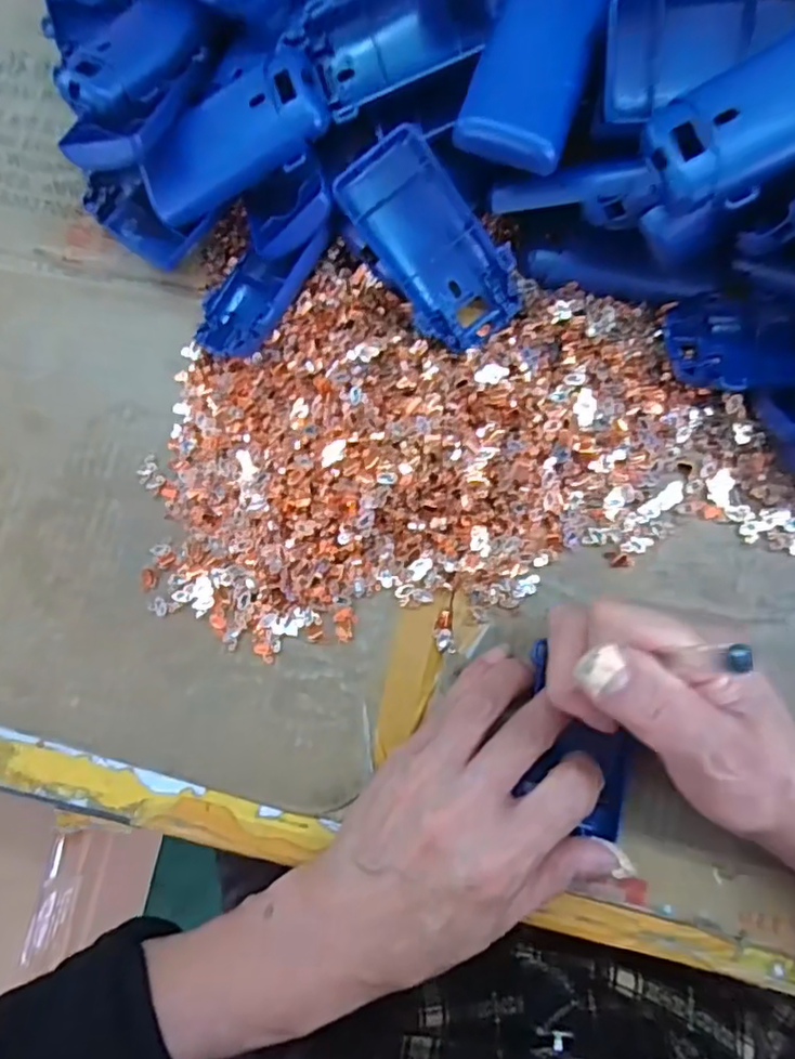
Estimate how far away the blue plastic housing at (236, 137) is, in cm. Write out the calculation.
Edges: (148, 199), (315, 82)
Real span ≈ 9.2 cm
Span in the image = sqrt((315 - 148)^2 + (199 - 82)^2) = 204 px
Focal length ≈ 660 px
Depth = focal length * real span / span in the image = 660 * 9.2 / 204 = 29.8 cm
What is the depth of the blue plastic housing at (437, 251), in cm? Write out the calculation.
Edges: (367, 151), (496, 331)
Real span ≈ 10.3 cm
Span in the image = sqrt((496 - 367)^2 + (331 - 151)^2) = 221 px
Depth = focal length * real span / span in the image = 660 * 10.3 / 221 = 30.8 cm
